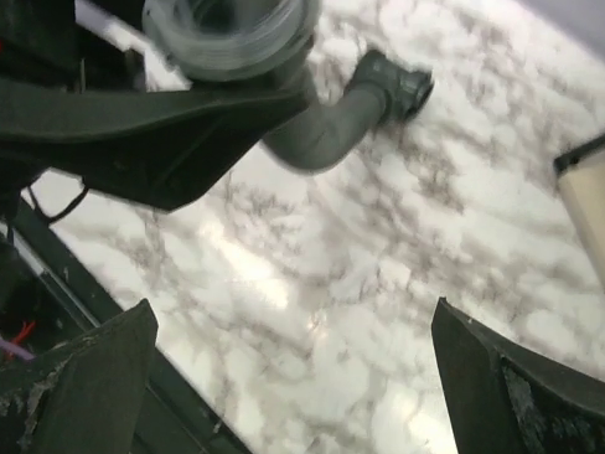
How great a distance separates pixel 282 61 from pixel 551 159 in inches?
22.24

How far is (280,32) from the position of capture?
18.2 centimetres

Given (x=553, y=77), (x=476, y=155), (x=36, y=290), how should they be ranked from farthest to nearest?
(x=553, y=77) → (x=476, y=155) → (x=36, y=290)

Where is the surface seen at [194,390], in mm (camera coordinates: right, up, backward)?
(-120, -181, -533)

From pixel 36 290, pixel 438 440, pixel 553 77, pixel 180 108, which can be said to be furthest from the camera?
pixel 553 77

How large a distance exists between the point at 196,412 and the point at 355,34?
55.2 centimetres

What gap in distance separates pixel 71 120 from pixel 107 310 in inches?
17.45

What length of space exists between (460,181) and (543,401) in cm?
58.2

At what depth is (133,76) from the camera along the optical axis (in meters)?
0.252

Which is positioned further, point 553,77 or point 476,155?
point 553,77

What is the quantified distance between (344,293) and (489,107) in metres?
0.333

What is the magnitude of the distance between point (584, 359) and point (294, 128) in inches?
18.65

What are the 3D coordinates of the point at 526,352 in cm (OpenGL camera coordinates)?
(4.7, -2.6, -9.9)

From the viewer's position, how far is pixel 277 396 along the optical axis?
53.1 centimetres

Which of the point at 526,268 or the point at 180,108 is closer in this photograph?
the point at 180,108

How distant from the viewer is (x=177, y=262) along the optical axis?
0.587 m

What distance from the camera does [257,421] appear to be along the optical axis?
52.1 cm

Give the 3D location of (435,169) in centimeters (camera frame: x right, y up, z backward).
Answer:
(17.3, 7.5, -63.5)

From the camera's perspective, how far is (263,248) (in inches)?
23.38

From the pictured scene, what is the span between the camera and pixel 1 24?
183 millimetres

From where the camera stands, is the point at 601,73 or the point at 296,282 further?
the point at 601,73

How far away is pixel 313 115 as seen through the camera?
0.910 feet

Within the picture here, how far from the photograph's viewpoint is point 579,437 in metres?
0.065
